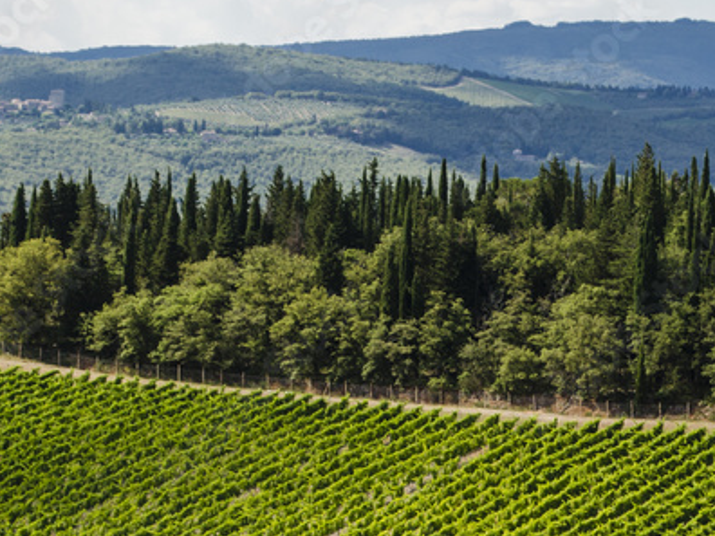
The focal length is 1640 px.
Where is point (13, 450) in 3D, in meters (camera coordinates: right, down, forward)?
(-16.23, 8.64, 77.73)

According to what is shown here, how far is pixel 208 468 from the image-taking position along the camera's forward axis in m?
74.1

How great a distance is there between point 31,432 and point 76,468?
5198mm

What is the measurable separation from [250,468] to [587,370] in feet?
53.7

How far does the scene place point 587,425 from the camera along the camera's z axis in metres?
71.8

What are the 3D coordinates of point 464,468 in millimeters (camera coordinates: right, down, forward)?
(4597, 8578, 69625)

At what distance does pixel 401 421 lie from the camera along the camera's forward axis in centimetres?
7542

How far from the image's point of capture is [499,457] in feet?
230

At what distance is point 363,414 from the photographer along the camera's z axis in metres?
77.0

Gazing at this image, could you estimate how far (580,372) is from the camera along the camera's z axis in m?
76.3

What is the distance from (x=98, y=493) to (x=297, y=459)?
29.4ft

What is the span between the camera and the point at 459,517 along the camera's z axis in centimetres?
6491

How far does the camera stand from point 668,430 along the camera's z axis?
70351 millimetres

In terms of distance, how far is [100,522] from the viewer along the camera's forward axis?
7038 centimetres

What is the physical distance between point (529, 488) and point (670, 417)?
9.64 m

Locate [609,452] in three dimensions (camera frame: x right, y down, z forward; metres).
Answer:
(10.67, 7.80, 68.73)

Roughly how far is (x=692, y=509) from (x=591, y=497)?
4278mm
